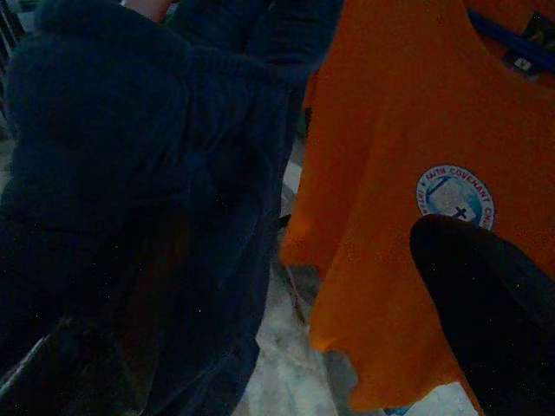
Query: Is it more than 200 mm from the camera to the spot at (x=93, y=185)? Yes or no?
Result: No
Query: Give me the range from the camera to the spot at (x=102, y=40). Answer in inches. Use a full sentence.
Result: The spot at (x=102, y=40) lies at roughly 2.6 in from the camera.
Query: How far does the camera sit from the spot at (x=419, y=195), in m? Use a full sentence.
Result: In camera coordinates, the spot at (x=419, y=195) has a depth of 0.350 m.
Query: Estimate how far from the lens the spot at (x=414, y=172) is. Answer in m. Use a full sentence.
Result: From the viewpoint of this photo, the spot at (x=414, y=172) is 0.348 m away.
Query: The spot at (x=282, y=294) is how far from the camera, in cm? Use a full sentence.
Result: From the viewpoint of this photo, the spot at (x=282, y=294) is 83.3 cm away.
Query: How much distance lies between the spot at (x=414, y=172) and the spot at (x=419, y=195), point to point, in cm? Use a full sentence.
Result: The direct distance between the spot at (x=414, y=172) and the spot at (x=419, y=195) works out to 2.3 cm.
